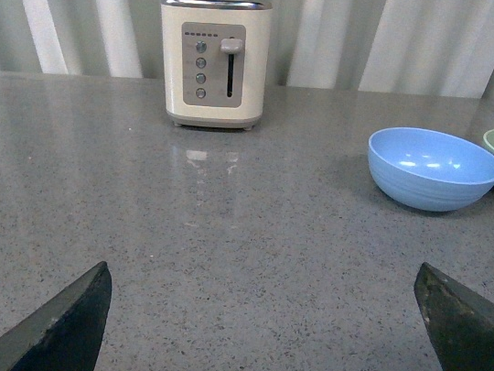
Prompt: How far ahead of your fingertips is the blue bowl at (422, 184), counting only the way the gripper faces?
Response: approximately 228 mm

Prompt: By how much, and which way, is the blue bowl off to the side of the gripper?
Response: 179 mm right

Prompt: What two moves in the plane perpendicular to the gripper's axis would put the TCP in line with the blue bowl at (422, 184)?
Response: 179 mm right; 92 mm down

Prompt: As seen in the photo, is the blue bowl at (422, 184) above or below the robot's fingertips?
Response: above

